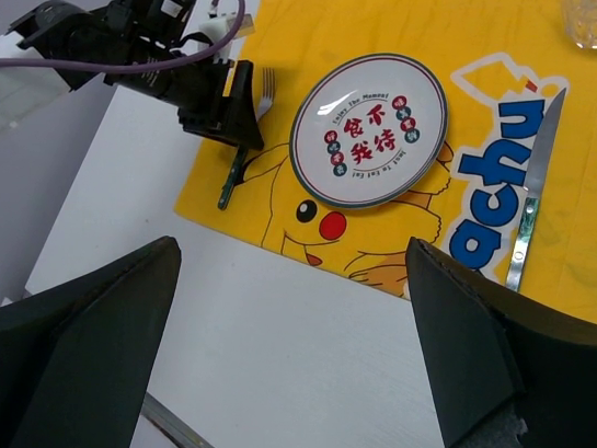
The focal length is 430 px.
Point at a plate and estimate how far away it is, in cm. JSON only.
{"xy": [369, 126], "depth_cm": 52.5}
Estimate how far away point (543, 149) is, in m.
0.420
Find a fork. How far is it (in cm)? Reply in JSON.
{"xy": [267, 72], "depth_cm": 64.3}
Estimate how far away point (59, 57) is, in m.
0.394
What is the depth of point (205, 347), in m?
0.551
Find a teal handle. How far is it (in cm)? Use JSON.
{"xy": [530, 211], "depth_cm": 40.6}
